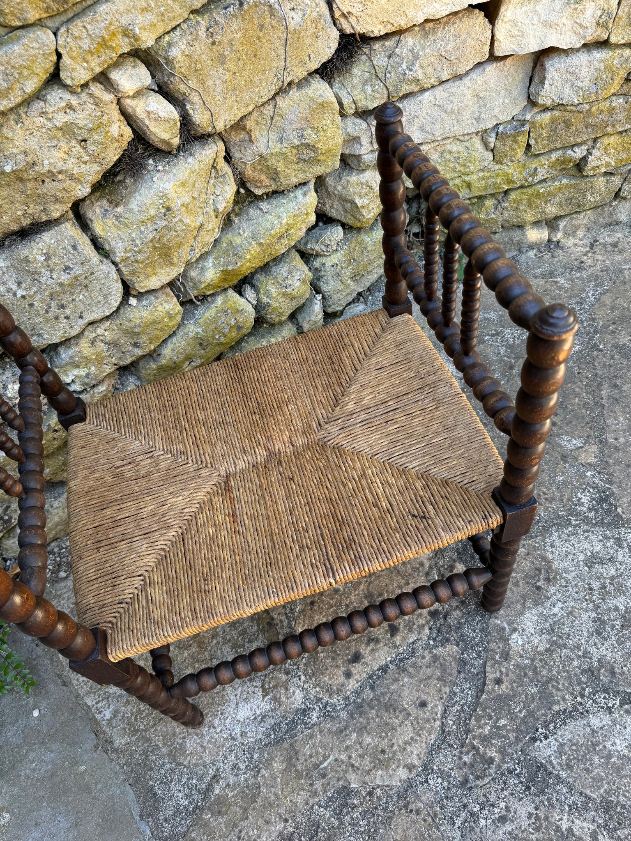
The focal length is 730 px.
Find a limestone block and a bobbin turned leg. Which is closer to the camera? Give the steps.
Limestone block: at (413, 60), depth ≈ 125.6 cm
Bobbin turned leg: at (528, 440), depth ≈ 80.8 cm
Depths: 80.8 < 125.6
Answer: bobbin turned leg
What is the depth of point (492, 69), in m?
1.339
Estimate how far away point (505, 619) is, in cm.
113.3
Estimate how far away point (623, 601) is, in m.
1.119
